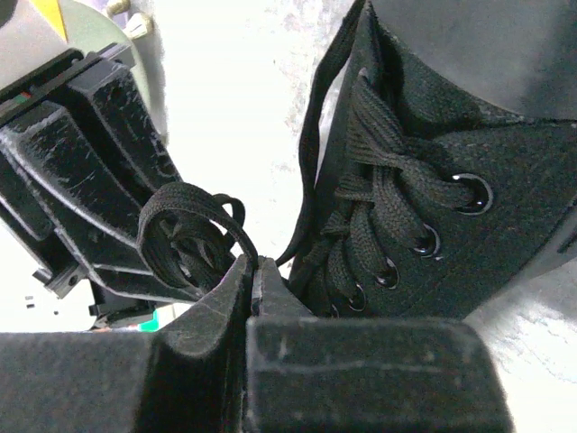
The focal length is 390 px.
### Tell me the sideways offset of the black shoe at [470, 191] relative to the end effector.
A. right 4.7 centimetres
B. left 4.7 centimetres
A

